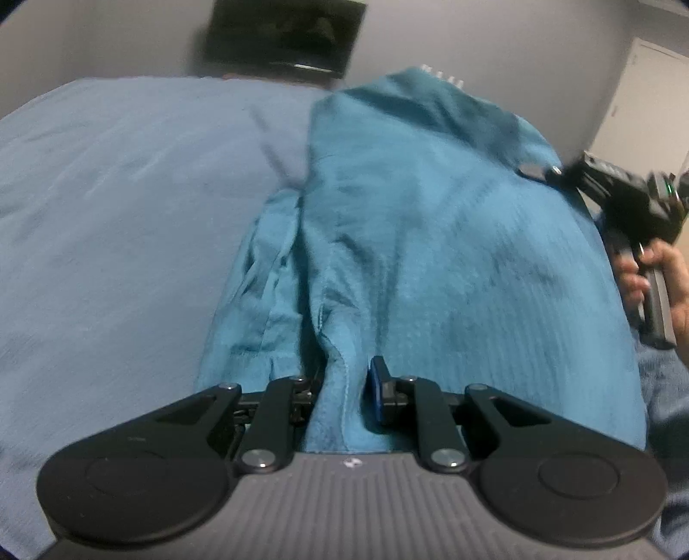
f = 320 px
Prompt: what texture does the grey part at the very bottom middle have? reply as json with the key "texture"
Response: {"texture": "ridged"}

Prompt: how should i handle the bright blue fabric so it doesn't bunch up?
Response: keep a firm grip on its edges and pull it gently taut before laying it down flat.

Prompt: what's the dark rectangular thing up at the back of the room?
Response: it looks like a television.

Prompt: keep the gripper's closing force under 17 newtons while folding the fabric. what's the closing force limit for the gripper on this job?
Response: the closing force has to stay under 17 newtons.

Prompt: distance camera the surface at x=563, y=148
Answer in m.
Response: 2.26 m

